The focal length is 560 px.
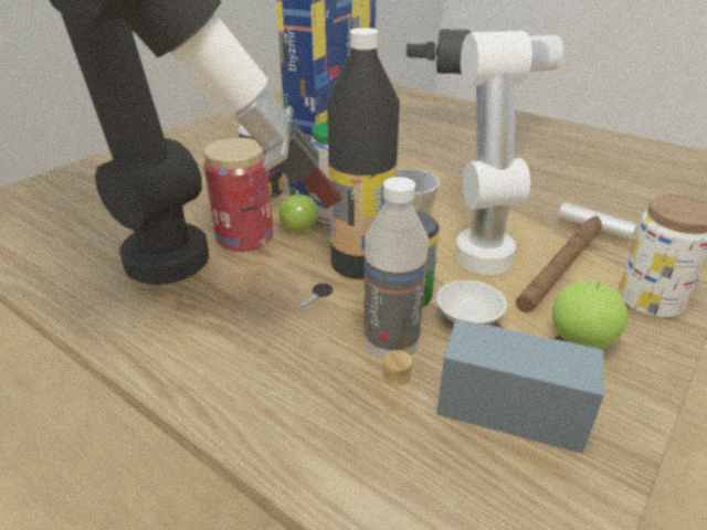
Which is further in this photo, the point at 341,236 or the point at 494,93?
the point at 341,236

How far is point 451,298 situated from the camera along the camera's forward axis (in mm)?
704

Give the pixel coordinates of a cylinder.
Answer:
(397, 368)

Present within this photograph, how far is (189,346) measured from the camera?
0.65m

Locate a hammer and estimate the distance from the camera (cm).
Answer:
[571,251], 77.1 cm

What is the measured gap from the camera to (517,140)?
3.870 ft

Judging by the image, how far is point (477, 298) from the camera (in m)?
0.71

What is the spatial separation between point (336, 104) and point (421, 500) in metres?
0.43

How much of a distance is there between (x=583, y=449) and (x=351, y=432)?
219 millimetres

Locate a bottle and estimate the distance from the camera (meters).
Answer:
(394, 273), 0.563 meters

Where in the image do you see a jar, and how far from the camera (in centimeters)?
(239, 193), 76.0 centimeters

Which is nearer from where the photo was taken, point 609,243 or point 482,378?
point 482,378

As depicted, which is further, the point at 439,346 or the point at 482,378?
the point at 439,346

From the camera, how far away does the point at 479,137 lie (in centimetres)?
70.4

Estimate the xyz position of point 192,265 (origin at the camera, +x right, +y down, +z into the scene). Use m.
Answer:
(-0.219, 0.001, 0.757)

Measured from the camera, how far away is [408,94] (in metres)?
1.44

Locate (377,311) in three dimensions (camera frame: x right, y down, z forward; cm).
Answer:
(2.6, 5.1, 59.9)

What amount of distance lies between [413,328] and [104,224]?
1.812 feet

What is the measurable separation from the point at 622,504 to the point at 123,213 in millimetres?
633

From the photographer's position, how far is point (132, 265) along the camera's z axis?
0.74 meters

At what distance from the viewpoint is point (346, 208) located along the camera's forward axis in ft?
2.31
